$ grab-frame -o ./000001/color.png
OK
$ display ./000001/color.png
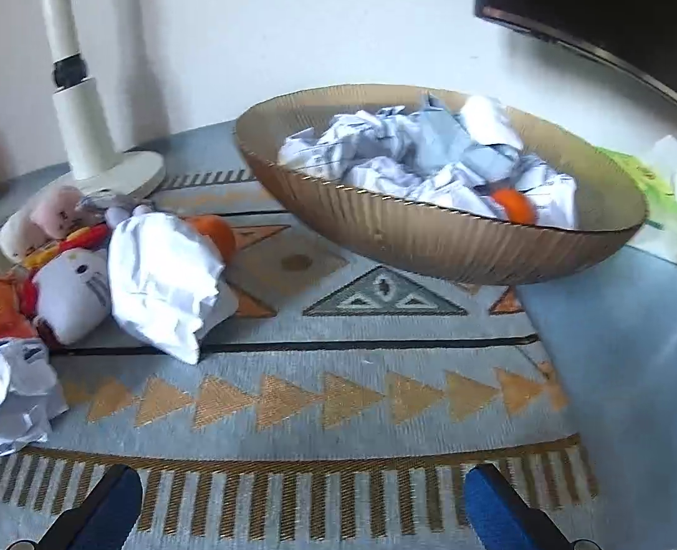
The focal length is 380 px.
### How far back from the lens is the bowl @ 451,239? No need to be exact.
about 5 inches

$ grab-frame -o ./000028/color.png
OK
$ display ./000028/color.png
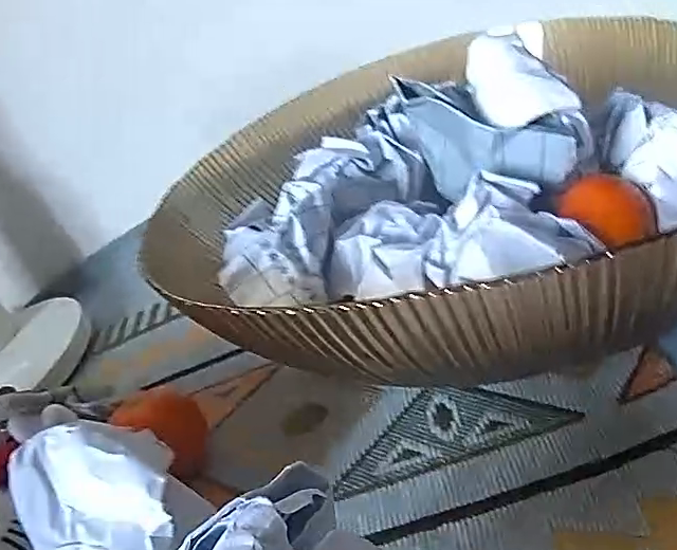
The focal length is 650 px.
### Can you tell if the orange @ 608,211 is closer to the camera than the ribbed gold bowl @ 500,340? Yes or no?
no

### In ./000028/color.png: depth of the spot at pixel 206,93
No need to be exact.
about 16 inches

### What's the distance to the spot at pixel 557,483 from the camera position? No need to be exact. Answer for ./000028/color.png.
about 7 inches

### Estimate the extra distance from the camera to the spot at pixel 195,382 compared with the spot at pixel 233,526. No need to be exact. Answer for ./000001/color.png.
about 2 inches

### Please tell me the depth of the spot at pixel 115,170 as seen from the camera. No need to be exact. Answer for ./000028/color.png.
about 16 inches

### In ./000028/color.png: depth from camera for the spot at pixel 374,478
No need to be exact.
about 8 inches

